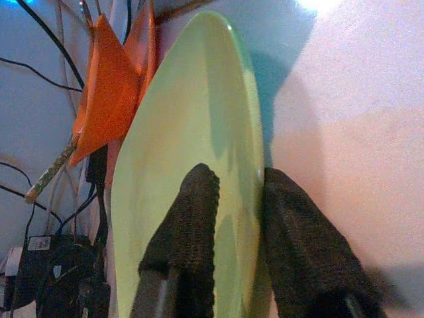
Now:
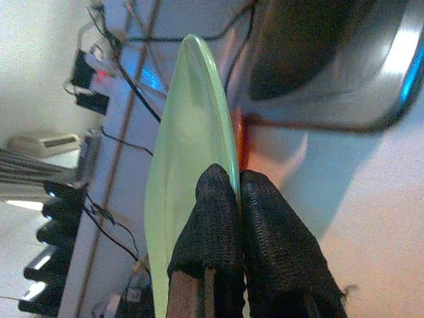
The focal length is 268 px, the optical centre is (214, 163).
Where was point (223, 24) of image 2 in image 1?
out of view
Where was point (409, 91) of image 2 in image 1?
out of view
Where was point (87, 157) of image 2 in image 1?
out of view
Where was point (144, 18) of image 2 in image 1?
out of view
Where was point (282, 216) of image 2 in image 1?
on the gripper
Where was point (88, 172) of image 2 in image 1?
out of view
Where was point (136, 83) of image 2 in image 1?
out of view
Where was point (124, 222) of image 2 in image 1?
[11, 163]
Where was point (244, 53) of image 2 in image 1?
out of view
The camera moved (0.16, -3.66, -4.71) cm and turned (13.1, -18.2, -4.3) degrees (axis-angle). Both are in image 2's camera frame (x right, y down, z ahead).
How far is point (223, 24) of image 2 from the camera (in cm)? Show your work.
In image 1: out of view, so can't triangulate
Depth ≈ 54.4 cm
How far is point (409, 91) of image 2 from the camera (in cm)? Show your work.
In image 1: out of view, so can't triangulate
Depth ≈ 12.0 cm
